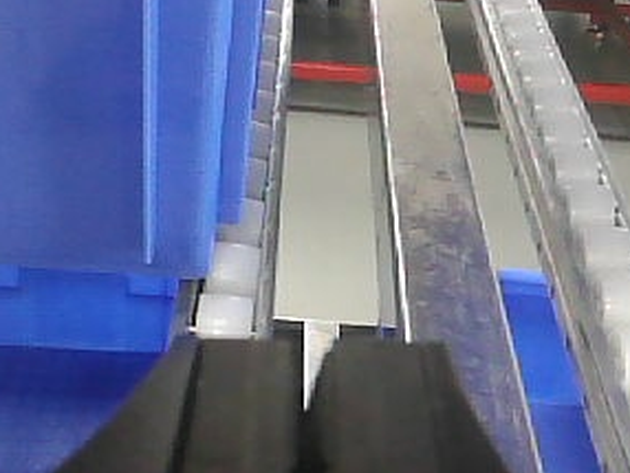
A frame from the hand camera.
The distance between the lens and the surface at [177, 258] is 16in.
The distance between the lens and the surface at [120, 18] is 13in.
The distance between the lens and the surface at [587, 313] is 18in.
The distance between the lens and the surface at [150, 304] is 36in.
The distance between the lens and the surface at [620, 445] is 16in.
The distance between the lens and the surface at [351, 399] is 4in.
